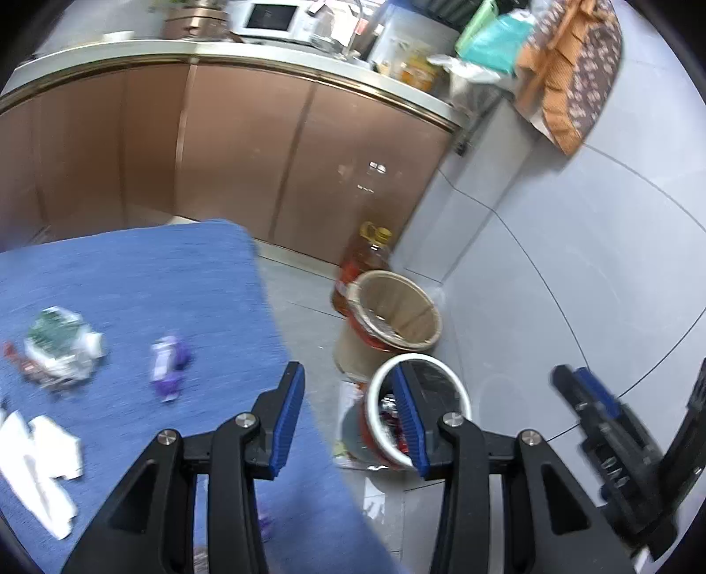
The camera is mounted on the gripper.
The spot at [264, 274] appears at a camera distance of 1008mm.
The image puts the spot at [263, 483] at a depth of 195mm.
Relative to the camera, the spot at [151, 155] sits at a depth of 602mm.
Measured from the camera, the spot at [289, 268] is 1079mm away.
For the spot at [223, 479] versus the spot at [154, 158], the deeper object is the spot at [154, 158].
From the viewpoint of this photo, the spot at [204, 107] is 632mm away.
